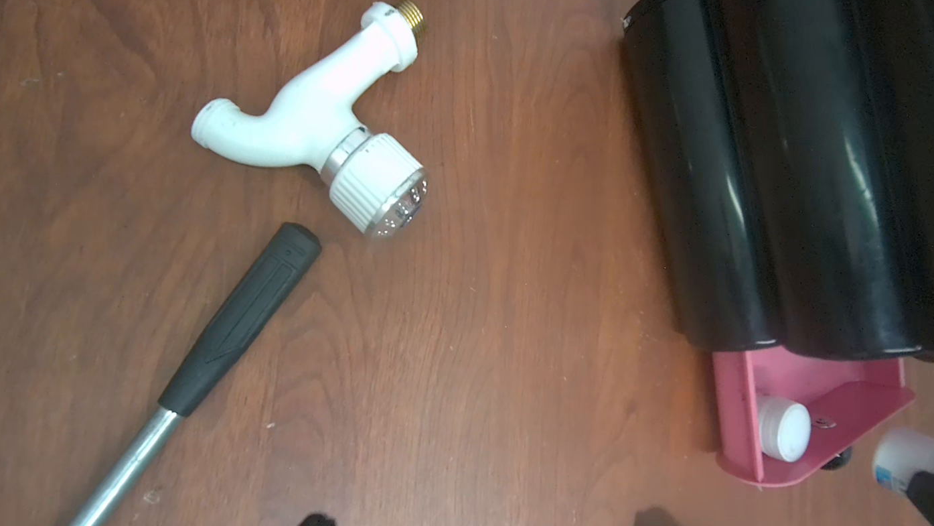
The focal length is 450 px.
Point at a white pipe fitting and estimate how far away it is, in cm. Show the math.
Position in the image: (309, 130)
Endpoints: (304, 71), (398, 228)
Size in the image = sqrt((398 - 304)^2 + (228 - 71)^2) = 183 px
True size ≈ 7.2 cm
Distance from the camera = focal length * true size / size in the image = 450 * 7.2 / 183 = 17.7 cm
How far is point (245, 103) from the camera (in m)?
0.19
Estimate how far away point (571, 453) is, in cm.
25.0
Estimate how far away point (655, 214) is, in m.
0.29
